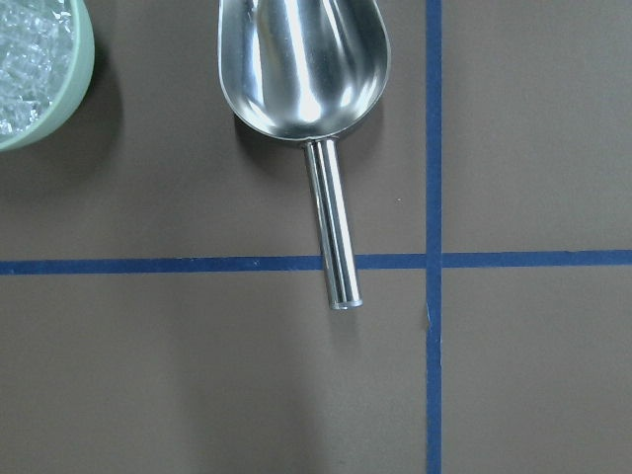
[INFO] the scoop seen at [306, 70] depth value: 26.7 centimetres
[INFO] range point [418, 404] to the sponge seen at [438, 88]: Sponge not visible
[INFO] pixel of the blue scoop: Not in view
